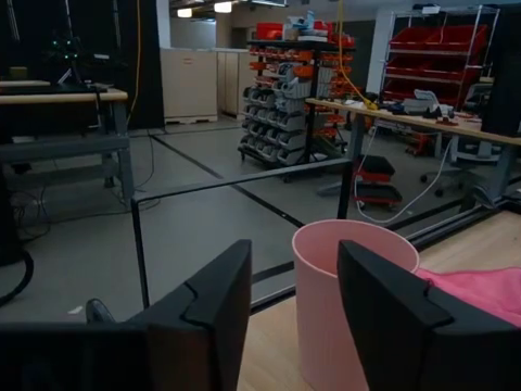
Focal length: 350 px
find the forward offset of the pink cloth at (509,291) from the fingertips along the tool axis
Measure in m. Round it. 0.27 meters
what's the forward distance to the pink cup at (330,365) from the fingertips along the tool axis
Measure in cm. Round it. 9 centimeters
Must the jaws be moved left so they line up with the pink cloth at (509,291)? no
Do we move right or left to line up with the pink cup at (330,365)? right
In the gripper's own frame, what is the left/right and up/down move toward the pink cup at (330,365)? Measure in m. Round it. right: 0.03 meters, then down: 0.13 meters
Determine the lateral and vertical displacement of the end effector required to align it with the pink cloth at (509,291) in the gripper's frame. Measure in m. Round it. right: 0.29 meters, then down: 0.20 meters
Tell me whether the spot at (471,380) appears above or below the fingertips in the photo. below
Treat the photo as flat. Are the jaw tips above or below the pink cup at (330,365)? above
